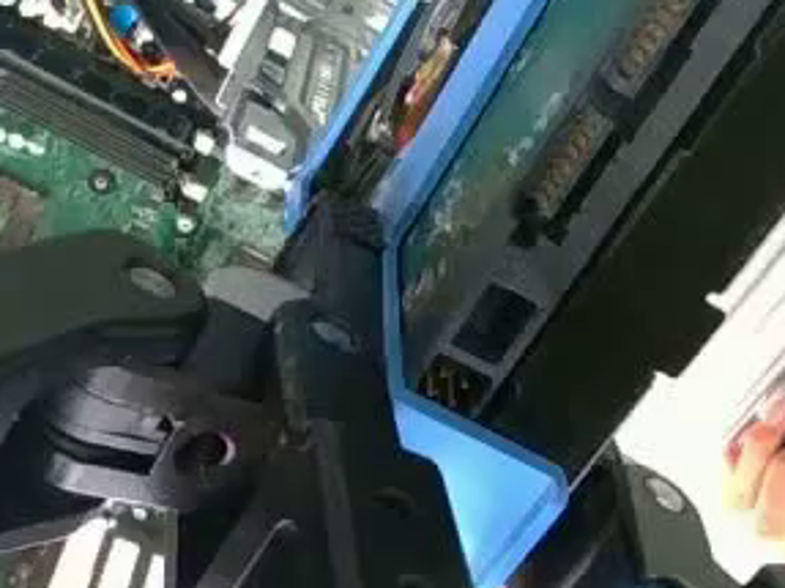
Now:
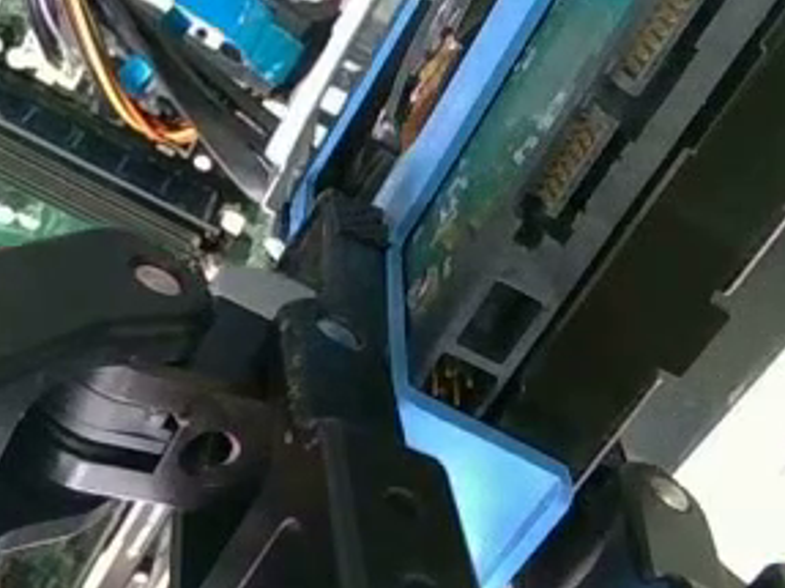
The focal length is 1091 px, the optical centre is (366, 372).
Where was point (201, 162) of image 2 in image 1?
[178, 95]
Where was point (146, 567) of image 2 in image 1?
hidden
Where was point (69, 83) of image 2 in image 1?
[70, 27]
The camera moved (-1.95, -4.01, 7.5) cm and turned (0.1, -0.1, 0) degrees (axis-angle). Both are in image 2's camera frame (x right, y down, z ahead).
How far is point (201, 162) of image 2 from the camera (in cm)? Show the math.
Same point in image 1: (178, 95)
Lens distortion: small
With the camera's turn undone = (178, 95) rotated by (-0.1, 0.1, 0) degrees = (180, 97)
Disparity in y = 97 - 162 = -65 px
Pixels from centre = 97 - 372 = -275 px
Depth = (focal length · move down - pixels from centre · move ahead) / disparity = (1091 · (-4.01) - (-275) · 7.5) / (-65) = (-4374.91 - (-2062.5)) / (-65) = -2312.41 / (-65) = 35.6 cm
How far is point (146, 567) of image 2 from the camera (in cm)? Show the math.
Same point in image 1: hidden, so can't triangulate
Estimated depth ≈ 45.3 cm
